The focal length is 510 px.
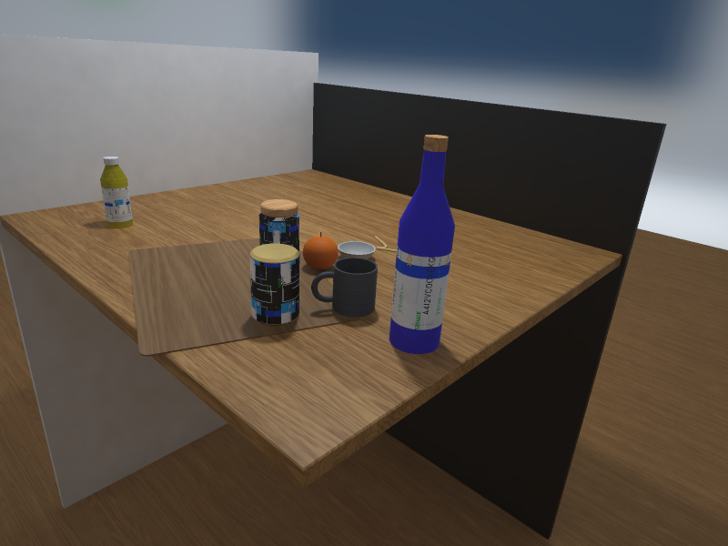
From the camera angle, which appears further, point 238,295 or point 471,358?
point 238,295

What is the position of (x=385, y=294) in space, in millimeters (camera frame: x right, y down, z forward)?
(38, 38, 911)

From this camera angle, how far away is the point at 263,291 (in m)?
0.755

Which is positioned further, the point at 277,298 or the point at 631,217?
the point at 631,217

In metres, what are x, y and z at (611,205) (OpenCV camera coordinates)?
(0.568, -0.155, 1.166)

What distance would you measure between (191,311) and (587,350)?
983 millimetres

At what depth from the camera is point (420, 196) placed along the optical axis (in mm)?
665

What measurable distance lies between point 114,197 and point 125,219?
57mm

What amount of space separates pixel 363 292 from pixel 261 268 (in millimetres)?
166

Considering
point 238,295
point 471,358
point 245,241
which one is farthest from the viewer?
point 245,241

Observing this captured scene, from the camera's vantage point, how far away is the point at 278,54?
1.593m

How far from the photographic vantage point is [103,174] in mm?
1111

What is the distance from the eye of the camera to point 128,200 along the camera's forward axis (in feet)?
3.771

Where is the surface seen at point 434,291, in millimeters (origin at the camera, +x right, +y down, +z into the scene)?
(97, 26, 697)

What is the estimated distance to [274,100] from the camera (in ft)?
5.359

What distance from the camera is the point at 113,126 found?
4.278 feet

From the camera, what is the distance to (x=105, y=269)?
94.0 centimetres

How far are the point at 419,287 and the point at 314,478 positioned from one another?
28.2cm

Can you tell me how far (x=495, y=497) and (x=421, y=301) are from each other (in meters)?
1.206

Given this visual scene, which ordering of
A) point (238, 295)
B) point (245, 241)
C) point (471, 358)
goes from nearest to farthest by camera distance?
point (471, 358) < point (238, 295) < point (245, 241)

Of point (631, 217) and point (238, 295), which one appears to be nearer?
point (238, 295)

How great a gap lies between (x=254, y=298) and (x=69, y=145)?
0.808 metres

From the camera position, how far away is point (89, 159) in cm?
128.7
